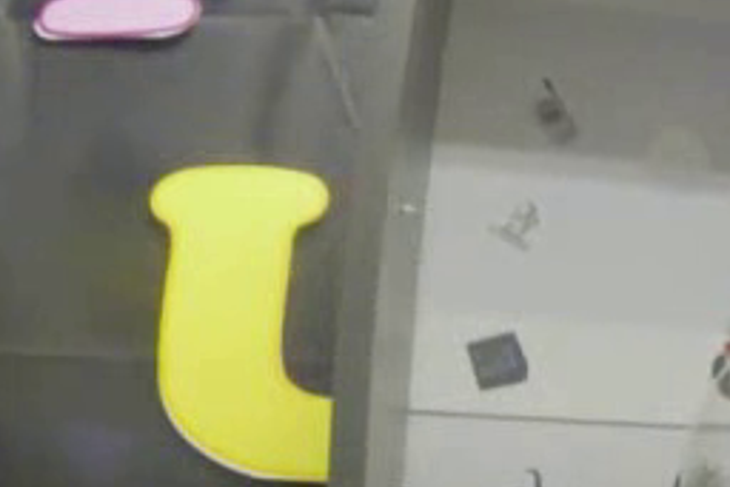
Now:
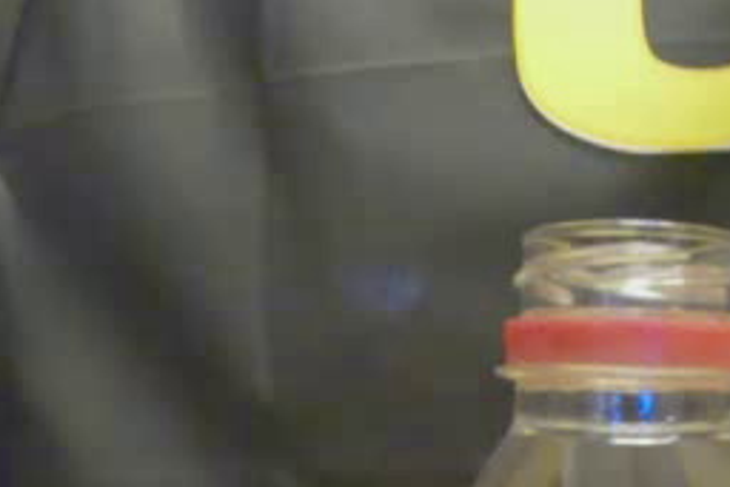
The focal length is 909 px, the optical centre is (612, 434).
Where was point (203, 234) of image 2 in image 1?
out of view
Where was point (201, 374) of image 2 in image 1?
out of view
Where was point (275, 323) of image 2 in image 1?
out of view
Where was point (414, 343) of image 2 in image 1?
out of view
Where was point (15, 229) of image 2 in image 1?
out of view
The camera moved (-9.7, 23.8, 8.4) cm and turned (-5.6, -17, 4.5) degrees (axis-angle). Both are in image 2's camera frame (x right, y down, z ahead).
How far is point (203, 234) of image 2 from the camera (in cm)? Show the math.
In image 1: out of view, so can't triangulate
Depth ~ 71.4 cm
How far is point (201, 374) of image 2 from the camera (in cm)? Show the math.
In image 1: out of view, so can't triangulate
Depth ~ 73.4 cm
